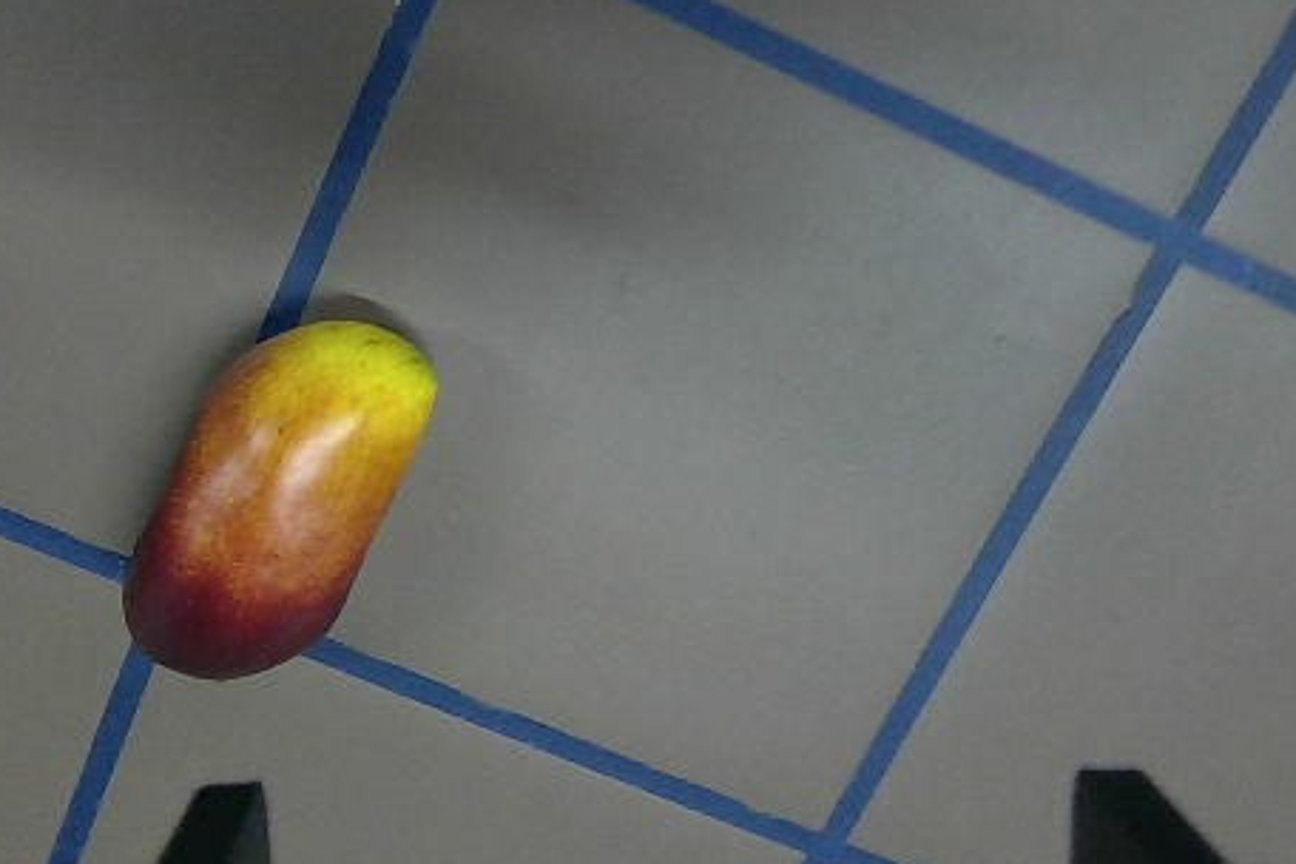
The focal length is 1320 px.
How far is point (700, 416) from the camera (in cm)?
38.8
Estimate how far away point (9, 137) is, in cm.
36.7
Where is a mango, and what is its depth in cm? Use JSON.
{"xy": [308, 433], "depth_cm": 35.7}
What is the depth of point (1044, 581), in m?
0.403
